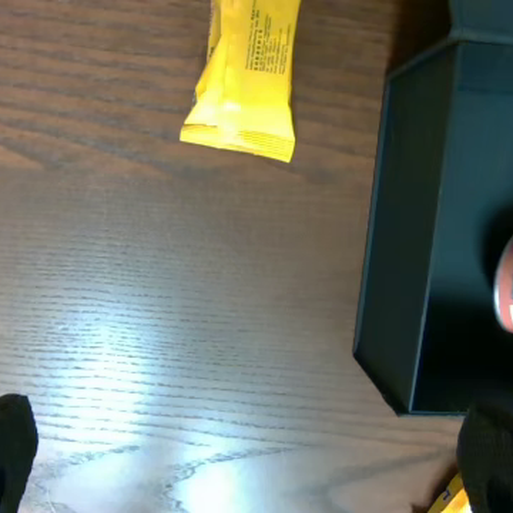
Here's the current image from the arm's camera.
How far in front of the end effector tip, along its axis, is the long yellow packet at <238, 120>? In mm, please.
194 millimetres.
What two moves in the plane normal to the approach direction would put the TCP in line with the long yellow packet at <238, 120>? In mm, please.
Left by 3 millimetres; up by 27 millimetres.
